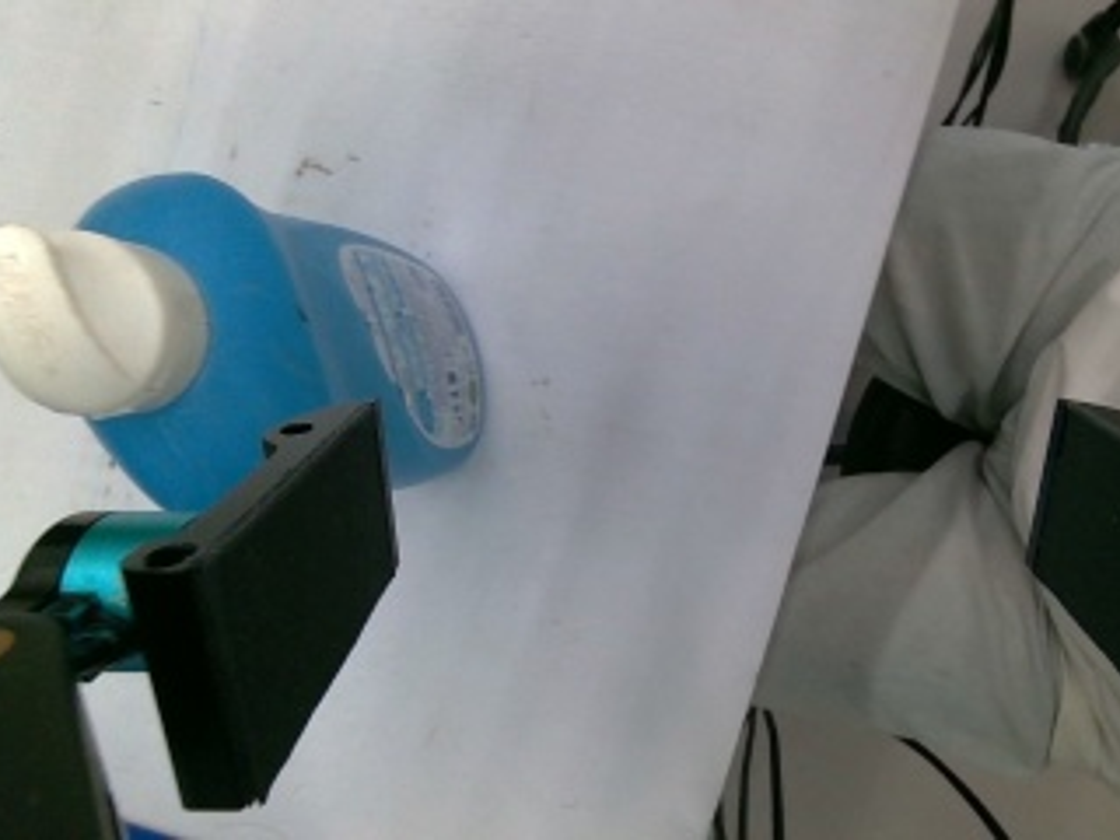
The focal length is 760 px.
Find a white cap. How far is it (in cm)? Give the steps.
Location: (89, 306)
Endpoints: (76, 410), (92, 236)
Apparent size = √((92 − 76)² + (410 − 236)²) = 175 px
True size ≈ 3.0 cm
Distance = focal length × true size ÷ apparent size = 760 × 3.0 ÷ 175 = 13.0 cm
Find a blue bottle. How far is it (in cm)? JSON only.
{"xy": [204, 316], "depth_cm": 14.6}
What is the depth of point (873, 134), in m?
0.313
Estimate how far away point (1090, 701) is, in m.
0.401
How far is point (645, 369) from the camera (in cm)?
32.0
